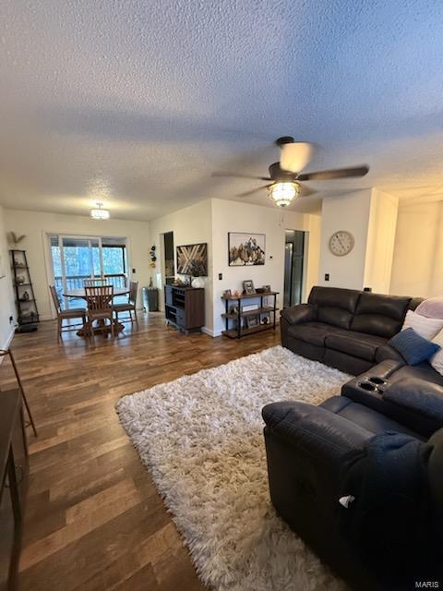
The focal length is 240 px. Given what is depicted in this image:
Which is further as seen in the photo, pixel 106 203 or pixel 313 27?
pixel 106 203

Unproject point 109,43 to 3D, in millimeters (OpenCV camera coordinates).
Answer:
(-551, -1235, 1201)

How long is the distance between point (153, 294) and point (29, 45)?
5524 mm

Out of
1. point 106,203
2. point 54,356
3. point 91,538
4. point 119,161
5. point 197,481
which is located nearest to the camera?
point 91,538

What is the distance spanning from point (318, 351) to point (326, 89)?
8.95ft

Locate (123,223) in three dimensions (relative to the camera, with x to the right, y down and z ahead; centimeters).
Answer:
(-255, -188, 635)

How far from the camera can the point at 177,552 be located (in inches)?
48.1

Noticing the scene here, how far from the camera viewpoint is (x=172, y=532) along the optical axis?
131 centimetres

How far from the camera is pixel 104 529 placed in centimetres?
132

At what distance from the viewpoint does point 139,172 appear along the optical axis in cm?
294

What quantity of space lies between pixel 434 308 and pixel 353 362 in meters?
0.98

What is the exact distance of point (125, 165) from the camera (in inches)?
108

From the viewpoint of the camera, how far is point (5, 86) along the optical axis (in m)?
1.47

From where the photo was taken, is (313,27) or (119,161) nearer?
(313,27)

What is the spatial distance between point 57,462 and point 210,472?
3.65ft

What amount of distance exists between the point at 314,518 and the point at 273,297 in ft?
14.4

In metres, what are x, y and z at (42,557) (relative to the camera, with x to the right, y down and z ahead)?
(-0.87, 1.28, 1.19)

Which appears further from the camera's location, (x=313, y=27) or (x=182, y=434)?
(x=182, y=434)

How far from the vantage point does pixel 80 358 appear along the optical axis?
138 inches

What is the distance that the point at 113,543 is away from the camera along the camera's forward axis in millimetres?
1256

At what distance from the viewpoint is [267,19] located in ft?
3.56

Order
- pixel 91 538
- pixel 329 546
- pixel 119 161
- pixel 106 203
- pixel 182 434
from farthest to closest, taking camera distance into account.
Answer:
pixel 106 203 > pixel 119 161 > pixel 182 434 > pixel 91 538 > pixel 329 546

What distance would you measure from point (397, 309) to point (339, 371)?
1.06 metres
